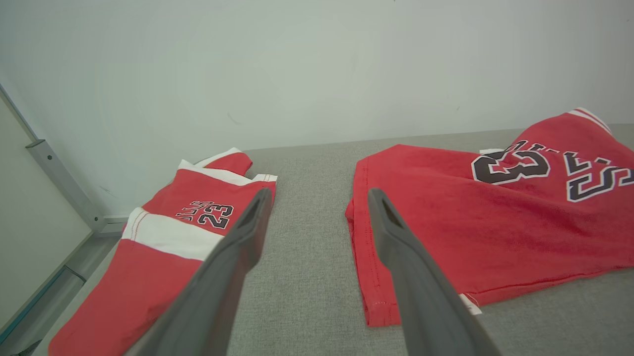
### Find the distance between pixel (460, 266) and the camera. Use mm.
213 millimetres.

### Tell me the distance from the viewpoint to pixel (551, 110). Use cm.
59.7 centimetres.

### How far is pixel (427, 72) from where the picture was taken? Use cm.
54.7 centimetres.

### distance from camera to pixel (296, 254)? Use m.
0.247 metres.

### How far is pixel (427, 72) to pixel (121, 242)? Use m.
0.629 metres.

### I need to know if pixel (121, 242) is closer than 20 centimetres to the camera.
No.

